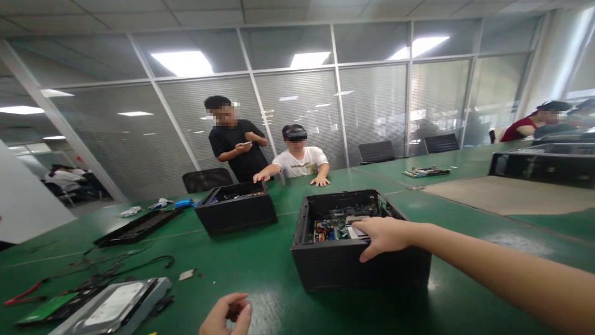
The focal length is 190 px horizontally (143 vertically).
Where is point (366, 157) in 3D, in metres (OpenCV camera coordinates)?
(0.905, -0.162, 2.433)

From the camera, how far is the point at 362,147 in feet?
8.15

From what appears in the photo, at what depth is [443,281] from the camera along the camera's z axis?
0.34m

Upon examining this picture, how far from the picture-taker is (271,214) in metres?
0.77

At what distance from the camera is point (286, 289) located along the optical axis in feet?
1.29

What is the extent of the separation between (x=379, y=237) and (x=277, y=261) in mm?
374

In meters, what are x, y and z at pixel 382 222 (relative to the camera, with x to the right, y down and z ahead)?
(0.157, 0.134, 0.316)

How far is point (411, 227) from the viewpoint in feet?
0.90

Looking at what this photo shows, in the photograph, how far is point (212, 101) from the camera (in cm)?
162.5

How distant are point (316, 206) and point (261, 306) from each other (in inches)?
16.73

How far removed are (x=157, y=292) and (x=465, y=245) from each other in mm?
671

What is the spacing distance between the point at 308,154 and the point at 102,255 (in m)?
1.46

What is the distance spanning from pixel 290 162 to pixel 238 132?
61.7 cm

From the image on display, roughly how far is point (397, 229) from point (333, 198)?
39.9 centimetres

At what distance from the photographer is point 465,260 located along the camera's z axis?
8.44 inches

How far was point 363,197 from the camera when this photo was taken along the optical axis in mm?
661

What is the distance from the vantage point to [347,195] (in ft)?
2.20

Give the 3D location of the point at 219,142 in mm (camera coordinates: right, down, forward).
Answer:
(-703, -278, 1811)
